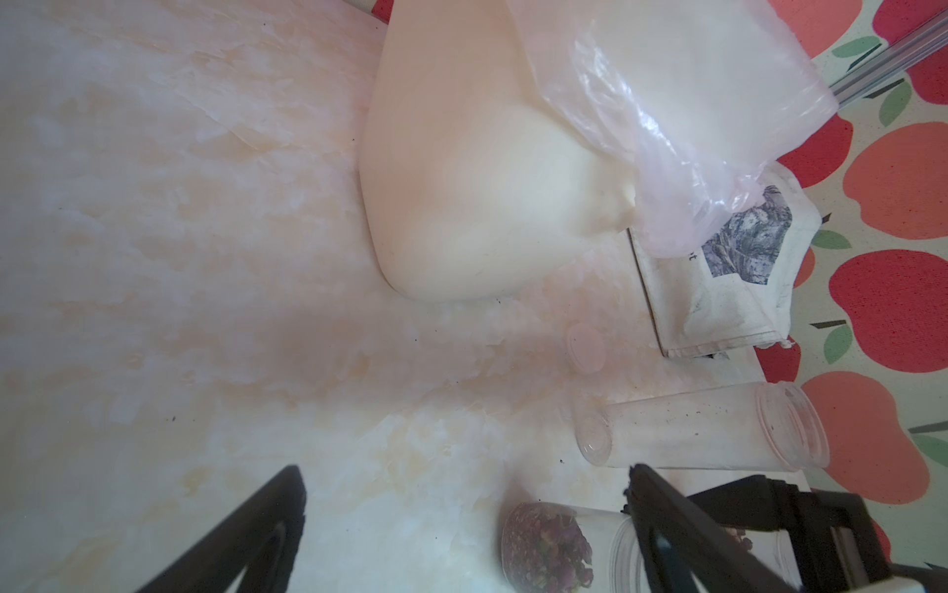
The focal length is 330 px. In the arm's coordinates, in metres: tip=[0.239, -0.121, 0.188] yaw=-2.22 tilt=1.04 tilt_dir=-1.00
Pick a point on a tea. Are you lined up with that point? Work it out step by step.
Tea: at (550, 544)
Where the gripper would land if it went straight down: (342, 475)
Offset right in the image ≈ 0.123 m
Offset up in the image ≈ -0.038 m
Image right, in the arm's axes = (cos(yaw), sin(yaw)) = (cos(-2.22), sin(-2.22)) = (-0.605, -0.797)
Image up, in the arm's axes = (-sin(yaw), cos(yaw)) = (0.797, -0.605)
Move = offset right * image right + offset up * image up = 0.123 * (-0.605, -0.797) + (-0.038) * (0.797, -0.605) = (-0.105, -0.075) m
Goal = tip + move = (0.239, -0.121) + (-0.105, -0.075) = (0.134, -0.196) m
Length of the move = sqrt((-0.105)^2 + (-0.075)^2) = 0.129 m
Lined up (within 0.02 m)? 0.129 >= 0.02, so no
